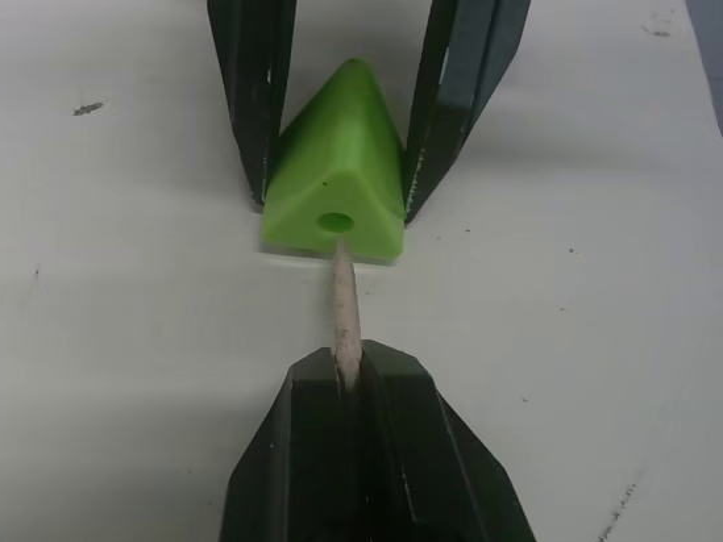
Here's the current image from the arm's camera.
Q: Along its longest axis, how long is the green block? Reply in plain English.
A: Best guess, 3.9 cm.
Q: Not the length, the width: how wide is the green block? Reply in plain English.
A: About 2.6 cm, judging by the image.
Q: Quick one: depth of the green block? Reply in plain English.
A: It's roughly 9.5 cm from the lens.
